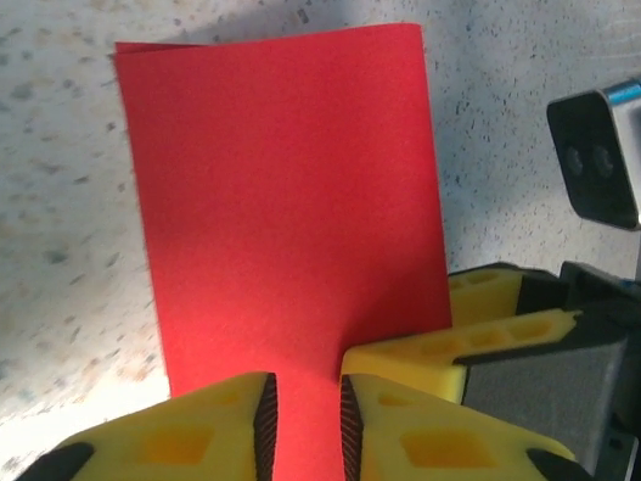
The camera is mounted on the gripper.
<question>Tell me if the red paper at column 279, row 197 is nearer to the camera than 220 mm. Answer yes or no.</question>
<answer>yes</answer>
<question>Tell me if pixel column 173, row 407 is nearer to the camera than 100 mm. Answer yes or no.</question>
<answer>yes</answer>
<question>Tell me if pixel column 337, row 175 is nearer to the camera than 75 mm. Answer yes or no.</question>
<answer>no</answer>
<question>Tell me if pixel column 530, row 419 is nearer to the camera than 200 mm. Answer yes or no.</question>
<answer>yes</answer>
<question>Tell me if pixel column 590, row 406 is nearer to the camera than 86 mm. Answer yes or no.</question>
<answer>no</answer>
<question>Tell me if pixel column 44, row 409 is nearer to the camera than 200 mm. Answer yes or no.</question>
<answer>yes</answer>
